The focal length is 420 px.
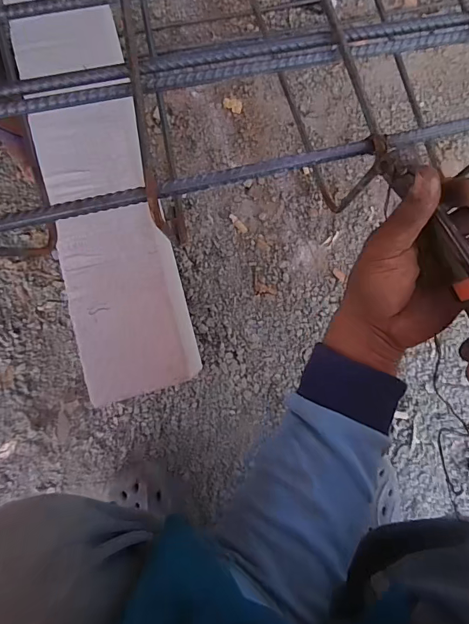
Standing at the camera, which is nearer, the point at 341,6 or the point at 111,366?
the point at 111,366

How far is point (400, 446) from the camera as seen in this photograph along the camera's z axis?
0.610 metres

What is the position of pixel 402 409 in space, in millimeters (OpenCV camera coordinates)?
(245, 140, 615)

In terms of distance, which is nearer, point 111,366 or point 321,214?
point 111,366

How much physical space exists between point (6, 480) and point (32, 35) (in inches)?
21.93

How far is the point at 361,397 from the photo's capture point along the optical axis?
0.309 meters

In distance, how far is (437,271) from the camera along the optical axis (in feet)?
0.945

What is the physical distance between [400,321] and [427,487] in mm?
428

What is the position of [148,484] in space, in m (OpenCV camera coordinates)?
(-0.107, 0.214, 0.552)

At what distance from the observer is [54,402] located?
604 millimetres

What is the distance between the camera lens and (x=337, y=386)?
1.010ft

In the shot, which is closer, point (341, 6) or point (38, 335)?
point (38, 335)

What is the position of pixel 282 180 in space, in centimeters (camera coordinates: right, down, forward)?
(7.7, -21.2, 64.4)

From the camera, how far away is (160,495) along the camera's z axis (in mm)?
555

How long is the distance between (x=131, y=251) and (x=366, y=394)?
0.259m

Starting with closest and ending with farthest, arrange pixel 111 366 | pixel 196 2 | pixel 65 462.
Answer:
pixel 111 366
pixel 65 462
pixel 196 2

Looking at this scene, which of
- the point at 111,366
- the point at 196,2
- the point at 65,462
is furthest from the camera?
the point at 196,2

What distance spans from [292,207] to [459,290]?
391mm

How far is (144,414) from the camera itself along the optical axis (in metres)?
0.608

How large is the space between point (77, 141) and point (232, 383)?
14.77 inches

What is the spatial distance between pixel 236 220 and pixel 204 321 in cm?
16.3

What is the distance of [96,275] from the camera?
417 mm

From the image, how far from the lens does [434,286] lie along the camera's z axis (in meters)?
0.290
